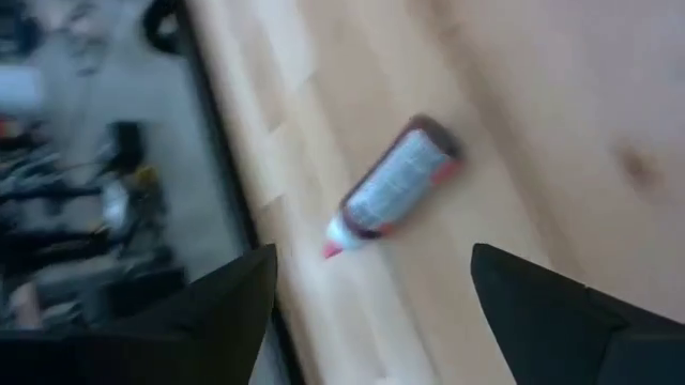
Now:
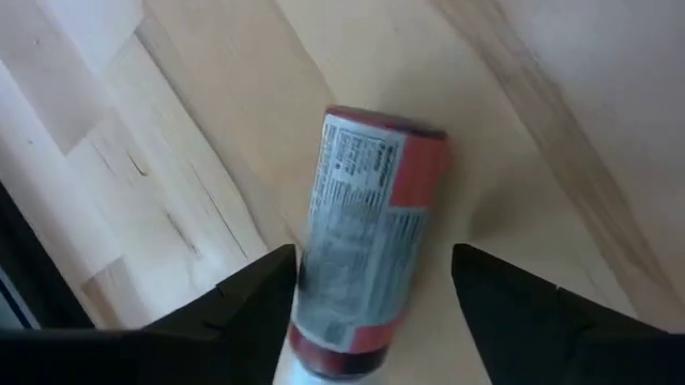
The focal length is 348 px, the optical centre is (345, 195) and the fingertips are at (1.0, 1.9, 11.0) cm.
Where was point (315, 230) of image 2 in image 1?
[382, 177]
